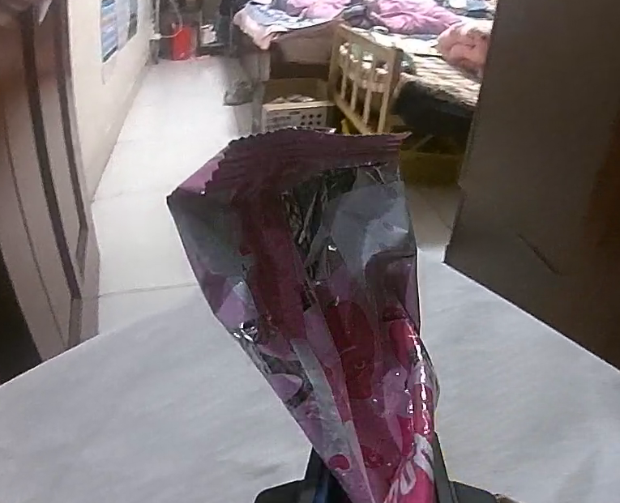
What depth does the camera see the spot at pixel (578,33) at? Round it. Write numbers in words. Twenty-eight inches.
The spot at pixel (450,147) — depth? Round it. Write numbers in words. Sixty-four inches.
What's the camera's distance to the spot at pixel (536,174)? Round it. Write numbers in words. Thirty-five inches.
